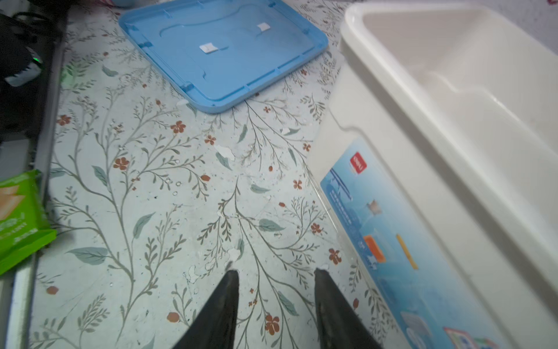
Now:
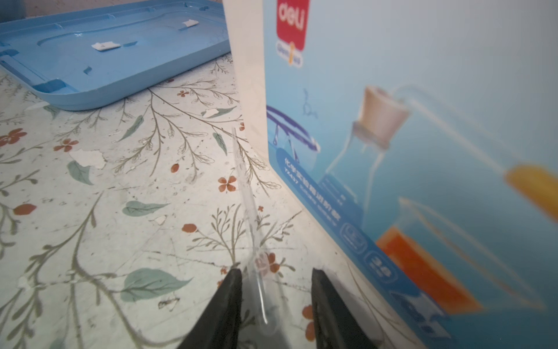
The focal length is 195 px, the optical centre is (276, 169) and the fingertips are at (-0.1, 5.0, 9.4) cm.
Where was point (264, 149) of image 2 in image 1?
[320, 177]
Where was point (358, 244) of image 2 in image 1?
[355, 235]
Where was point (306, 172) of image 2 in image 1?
[342, 202]
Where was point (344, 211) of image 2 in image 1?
[354, 222]
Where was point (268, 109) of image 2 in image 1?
[332, 170]
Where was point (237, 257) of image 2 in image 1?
[303, 223]
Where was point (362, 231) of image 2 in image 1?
[360, 228]
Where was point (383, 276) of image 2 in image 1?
[361, 248]
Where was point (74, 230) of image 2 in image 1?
[231, 194]
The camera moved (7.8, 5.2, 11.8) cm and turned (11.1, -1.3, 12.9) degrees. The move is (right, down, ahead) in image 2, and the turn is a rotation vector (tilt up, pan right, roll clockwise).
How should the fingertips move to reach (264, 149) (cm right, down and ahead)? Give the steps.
Same point in image 1: (320, 177)
Lens distortion: small
Corrected for the turn = (320, 177) rotated by (-11.1, 1.3, -12.9) degrees = (331, 204)
Shift in x = 331 − 264 = 67 px
Pixels from centre = 331 − 276 = 55 px
Depth = (focal length × move right − pixels from centre × move ahead) / shift = (195 × 7.8 − 55 × 11.8) / 67 = (1521 − 649) / 67 = 872 / 67 = 13.0 cm
Right of the camera = (x − centre x) × depth / focal length = (264 − 276) × 13.0 / 195 = -0.8 cm
Down from the camera = (y − centre y) × depth / focal length = (149 − 169) × 13.0 / 195 = -1.3 cm
From the fingertips = (right, down, depth) − fingertips = (-0.8, -1.3, 13.0) − (-0.1, 5.0, 9.4) = (-0.7, -6.3, 3.6) cm
Would closing now pinch that exact spot? no
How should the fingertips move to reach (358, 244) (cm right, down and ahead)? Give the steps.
Same point in image 1: (355, 235)
Lens distortion: small, but non-square pixels can throw off triangulation
Depth by eye ≈ 8.2 cm
Right of the camera ≈ 3.4 cm
Down from the camera ≈ 3.0 cm
From the fingertips = (right, down, depth) − fingertips = (3.4, 3.0, 8.2) − (-0.1, 5.0, 9.4) = (3.5, -2.0, -1.2) cm
Would closing now pinch that exact spot? no
